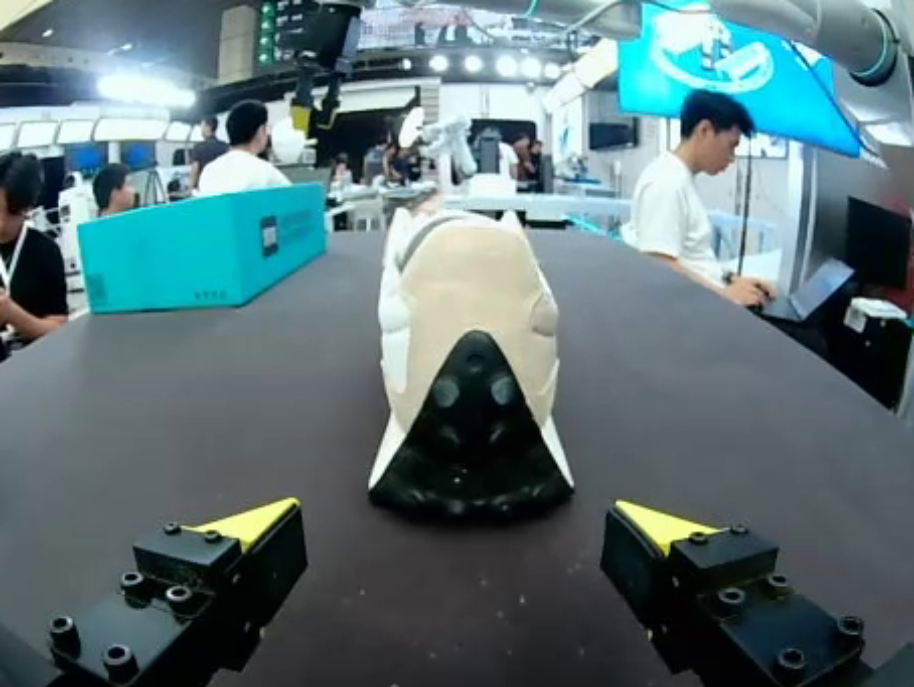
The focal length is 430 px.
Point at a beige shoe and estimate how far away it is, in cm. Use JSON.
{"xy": [466, 301], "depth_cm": 15.2}
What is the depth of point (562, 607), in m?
0.132
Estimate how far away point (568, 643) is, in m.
0.117
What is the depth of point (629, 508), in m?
0.101
